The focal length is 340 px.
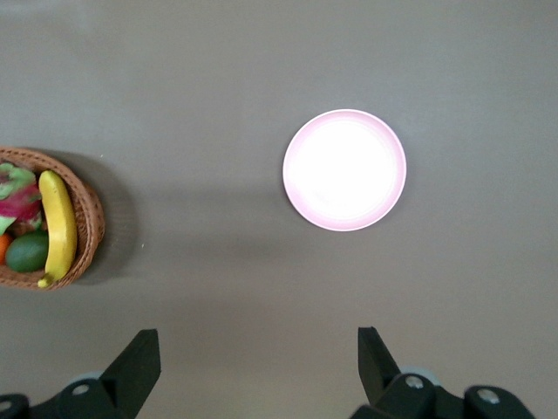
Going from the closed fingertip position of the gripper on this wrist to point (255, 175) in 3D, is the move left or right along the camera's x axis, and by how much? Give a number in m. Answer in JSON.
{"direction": "left", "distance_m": 0.034}

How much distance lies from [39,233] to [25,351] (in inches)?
11.42

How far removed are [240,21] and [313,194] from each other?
0.305 meters

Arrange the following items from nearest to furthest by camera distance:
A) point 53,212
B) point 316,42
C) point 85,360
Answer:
point 316,42, point 53,212, point 85,360

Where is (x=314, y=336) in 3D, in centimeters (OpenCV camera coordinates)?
(6.2, 23.3, 62.5)

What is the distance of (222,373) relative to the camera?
2.161 feet

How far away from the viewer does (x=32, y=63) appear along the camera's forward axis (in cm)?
59.1

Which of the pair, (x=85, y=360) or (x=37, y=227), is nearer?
(x=37, y=227)

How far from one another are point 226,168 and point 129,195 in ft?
0.621

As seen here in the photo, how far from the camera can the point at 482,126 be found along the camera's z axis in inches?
21.00

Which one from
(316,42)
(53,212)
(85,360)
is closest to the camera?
(316,42)

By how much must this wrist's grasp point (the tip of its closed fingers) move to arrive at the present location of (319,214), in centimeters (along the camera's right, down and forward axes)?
(7.6, -5.4, 40.7)

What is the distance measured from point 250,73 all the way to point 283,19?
98 millimetres

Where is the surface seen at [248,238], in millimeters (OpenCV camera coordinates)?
(-57, 50, 606)

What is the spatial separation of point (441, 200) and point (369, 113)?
18.8 cm

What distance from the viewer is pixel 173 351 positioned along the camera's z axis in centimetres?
66.1

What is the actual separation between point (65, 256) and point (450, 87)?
27.52 inches

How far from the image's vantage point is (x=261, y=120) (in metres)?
0.567

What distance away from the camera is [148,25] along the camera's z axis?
56.0 centimetres

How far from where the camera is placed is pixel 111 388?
112mm

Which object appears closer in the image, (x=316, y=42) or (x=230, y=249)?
(x=316, y=42)

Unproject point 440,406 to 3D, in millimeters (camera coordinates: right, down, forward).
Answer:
(47, 57, 98)

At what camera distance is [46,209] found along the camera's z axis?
571 millimetres

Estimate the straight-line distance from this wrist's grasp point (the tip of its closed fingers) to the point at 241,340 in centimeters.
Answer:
51.7

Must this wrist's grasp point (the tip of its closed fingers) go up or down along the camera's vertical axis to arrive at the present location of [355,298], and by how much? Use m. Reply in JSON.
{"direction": "down", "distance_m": 0.098}

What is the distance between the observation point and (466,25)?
0.512 metres

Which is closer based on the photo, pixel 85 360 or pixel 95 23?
pixel 95 23
